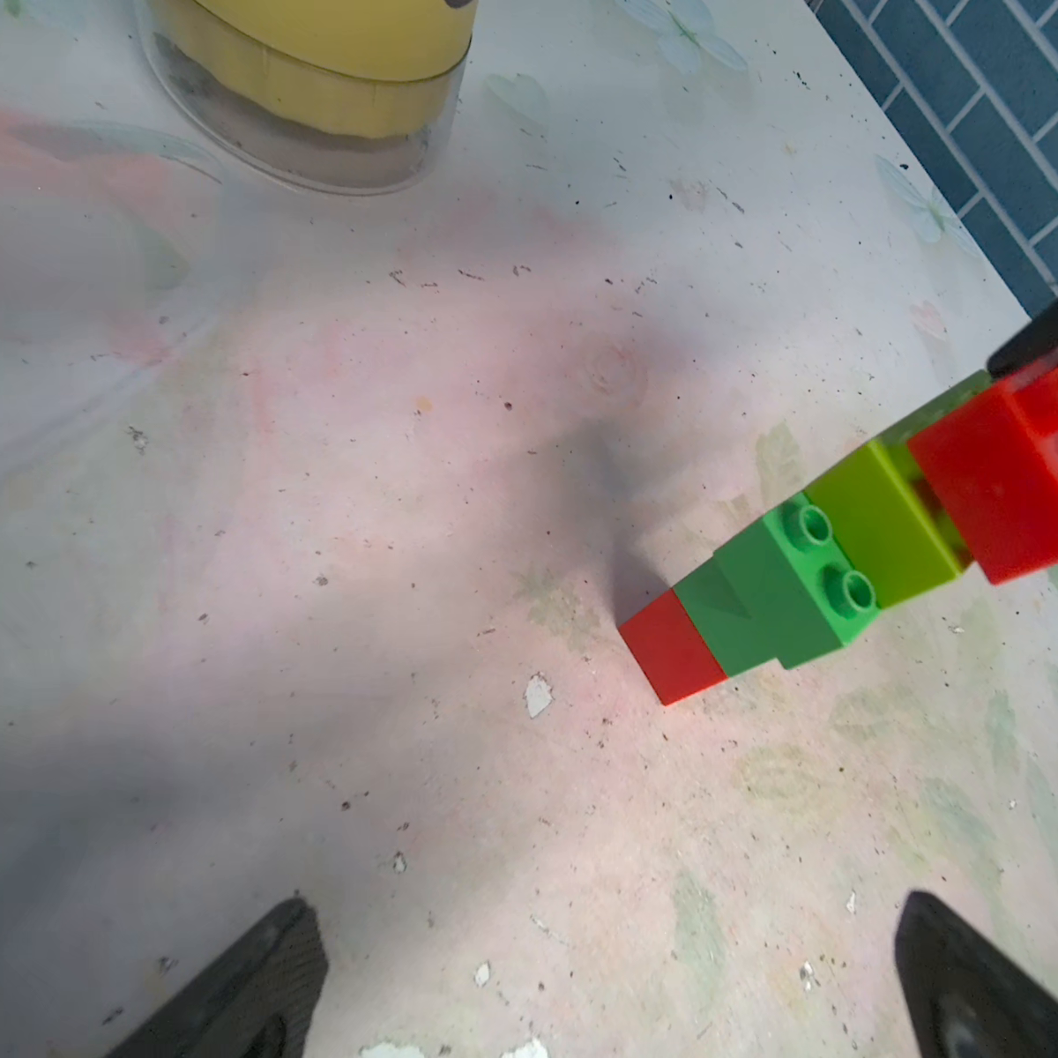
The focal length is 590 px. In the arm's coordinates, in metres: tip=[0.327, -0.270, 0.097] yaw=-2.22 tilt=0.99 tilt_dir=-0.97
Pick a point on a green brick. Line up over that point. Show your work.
Green brick: at (897, 538)
Where the gripper would land: (472, 891)
Error right in the image ≈ 0.056 m
Error up in the image ≈ 0.063 m
Image right, in the arm's axes = (cos(yaw), sin(yaw)) = (cos(-2.22), sin(-2.22)) = (-0.605, -0.797)
Image up, in the arm's axes = (-sin(yaw), cos(yaw)) = (0.797, -0.605)
Move = error right × image right + error up × image up = 0.056 × (-0.605, -0.797) + 0.063 × (0.797, -0.605) = (0.016, -0.083) m
Goal = tip + move = (0.327, -0.270) + (0.016, -0.083) = (0.343, -0.353) m
Length of the move = √(0.016² + (-0.083)²) = 0.085 m
Lined up already (within 0.02 m)? 0.085 ≥ 0.02, so no
